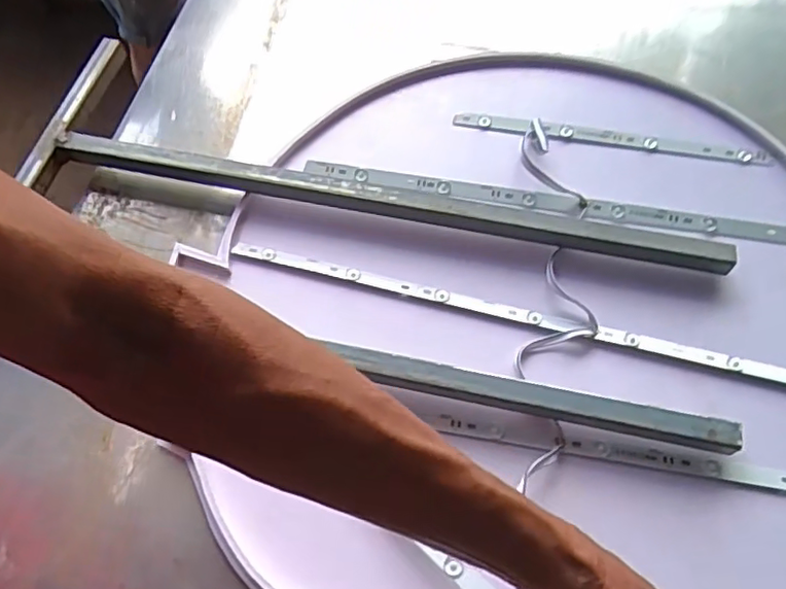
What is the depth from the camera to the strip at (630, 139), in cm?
58.4
